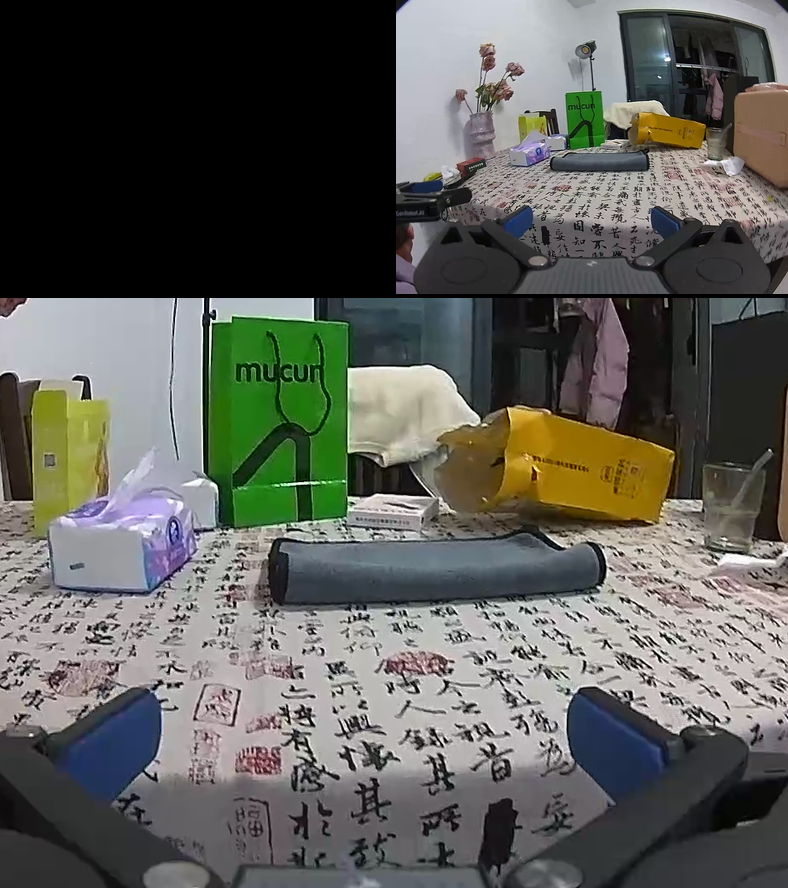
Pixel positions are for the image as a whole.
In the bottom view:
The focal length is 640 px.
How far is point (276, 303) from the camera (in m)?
2.194
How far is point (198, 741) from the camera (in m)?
0.299
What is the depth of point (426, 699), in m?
0.356
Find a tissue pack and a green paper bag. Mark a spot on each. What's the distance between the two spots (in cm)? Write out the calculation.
Tissue pack: at (121, 544), depth ≈ 51.7 cm
Green paper bag: at (278, 419), depth ≈ 81.6 cm
Difference in the image plane ≈ 18.5 cm
Depth difference = 81.6 − 51.7 = 29.9 cm
Straight-line distance = √(difference in the image plane² + depth difference²) = √(18.5² + 29.9²) = 35.2 cm
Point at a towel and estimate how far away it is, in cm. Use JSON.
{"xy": [435, 569], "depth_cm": 53.1}
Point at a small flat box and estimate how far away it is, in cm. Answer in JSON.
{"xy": [394, 510], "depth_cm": 82.9}
